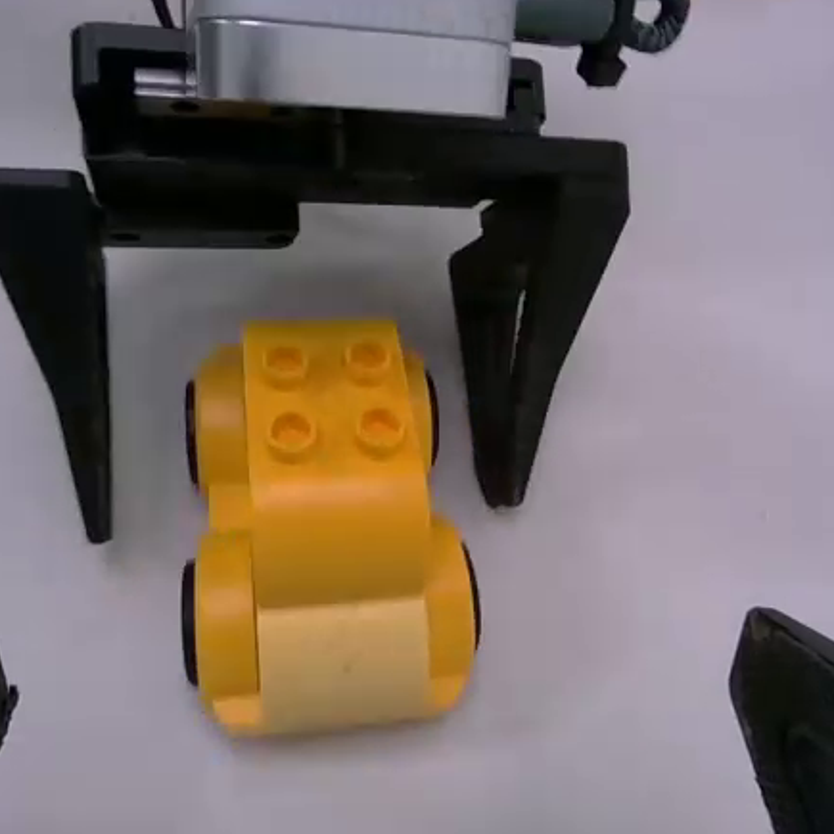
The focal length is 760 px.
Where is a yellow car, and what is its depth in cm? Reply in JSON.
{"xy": [336, 545], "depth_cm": 13.9}
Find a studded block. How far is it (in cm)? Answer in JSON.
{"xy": [290, 430], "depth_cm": 15.0}
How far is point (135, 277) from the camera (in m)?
0.24
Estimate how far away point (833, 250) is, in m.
0.27
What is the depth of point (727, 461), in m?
0.21
